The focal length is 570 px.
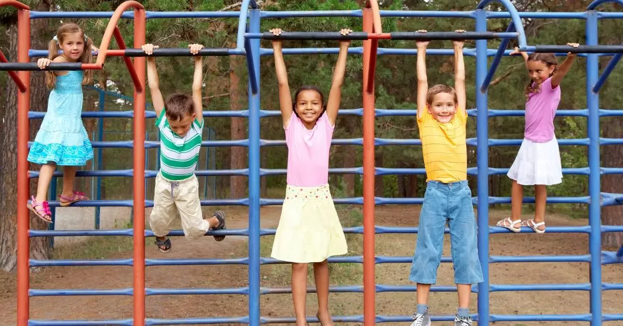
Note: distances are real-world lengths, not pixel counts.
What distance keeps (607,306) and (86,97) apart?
26.9ft

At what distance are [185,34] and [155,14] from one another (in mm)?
2704

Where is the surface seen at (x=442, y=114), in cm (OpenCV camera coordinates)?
(75, -28, 326)

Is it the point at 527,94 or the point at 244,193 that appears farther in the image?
the point at 244,193

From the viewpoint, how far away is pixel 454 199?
3.15m

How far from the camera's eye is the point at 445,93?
3.26 meters

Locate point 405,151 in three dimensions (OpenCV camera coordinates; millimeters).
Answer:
(2123, -253, 12820)

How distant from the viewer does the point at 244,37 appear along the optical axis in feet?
9.90

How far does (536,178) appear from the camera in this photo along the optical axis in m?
3.65

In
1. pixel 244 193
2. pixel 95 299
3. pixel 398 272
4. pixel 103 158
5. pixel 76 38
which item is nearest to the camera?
pixel 76 38

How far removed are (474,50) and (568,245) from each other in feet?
26.0

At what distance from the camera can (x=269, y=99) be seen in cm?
1388

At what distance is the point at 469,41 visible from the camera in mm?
11555

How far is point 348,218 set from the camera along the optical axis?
7363 mm

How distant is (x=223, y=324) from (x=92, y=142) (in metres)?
2.34

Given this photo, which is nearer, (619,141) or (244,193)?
(619,141)

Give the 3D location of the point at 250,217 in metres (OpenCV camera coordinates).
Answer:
(-0.39, 0.35, 3.62)

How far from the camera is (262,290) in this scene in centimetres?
373

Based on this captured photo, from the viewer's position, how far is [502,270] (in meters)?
7.94

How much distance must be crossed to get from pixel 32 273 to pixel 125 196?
456cm

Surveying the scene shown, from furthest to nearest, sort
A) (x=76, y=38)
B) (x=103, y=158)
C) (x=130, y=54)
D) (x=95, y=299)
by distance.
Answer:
(x=103, y=158)
(x=95, y=299)
(x=76, y=38)
(x=130, y=54)

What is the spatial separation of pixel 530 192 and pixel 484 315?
62.0 feet
